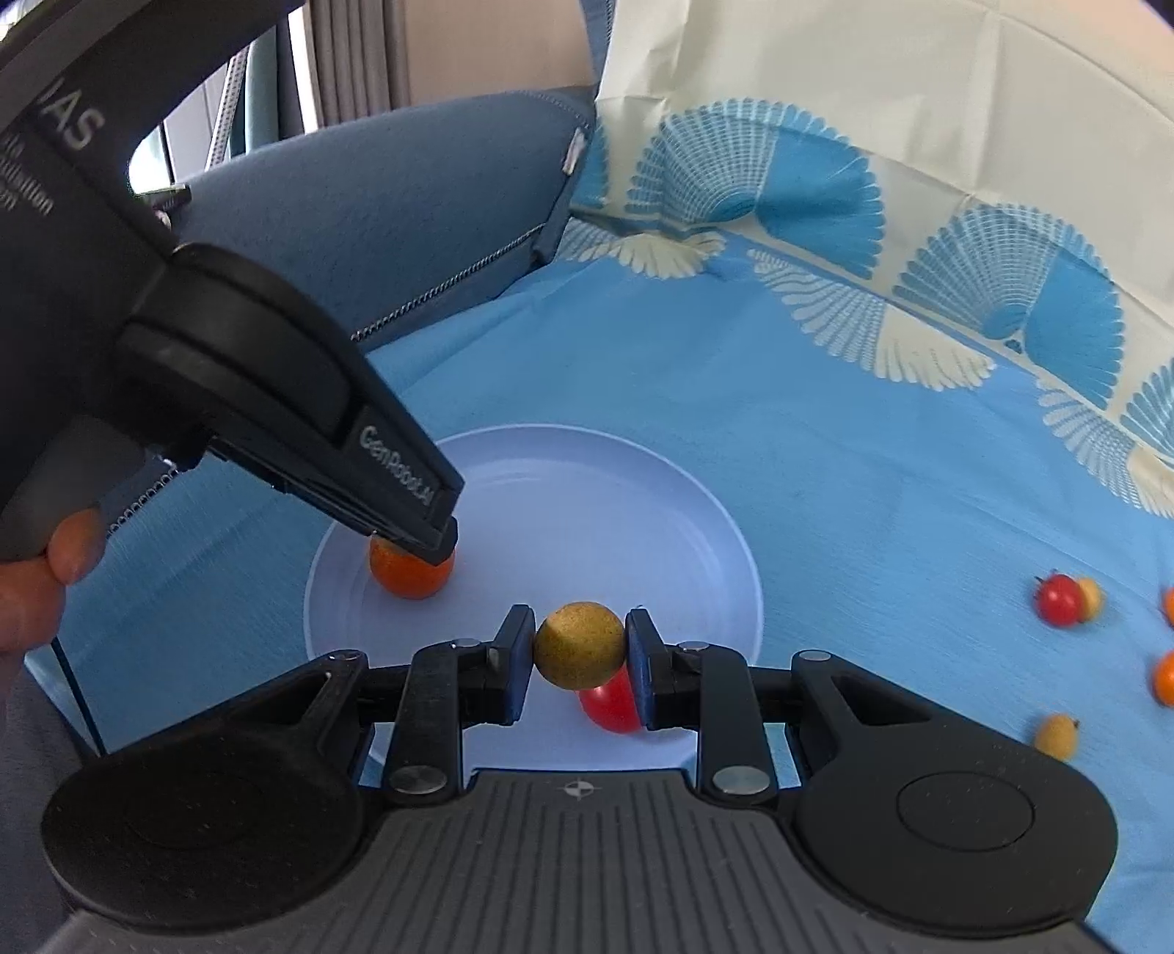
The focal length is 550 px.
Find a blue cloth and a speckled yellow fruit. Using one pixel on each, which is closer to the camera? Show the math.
Blue cloth: at (902, 518), depth ~ 27.9 cm
Speckled yellow fruit: at (580, 647), depth ~ 11.9 cm
Comparison: 11.9 < 27.9
Closer to the camera: speckled yellow fruit
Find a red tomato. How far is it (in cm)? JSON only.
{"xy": [609, 704], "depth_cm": 18.8}
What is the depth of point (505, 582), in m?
0.241
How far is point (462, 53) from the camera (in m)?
0.657
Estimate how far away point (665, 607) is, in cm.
23.1
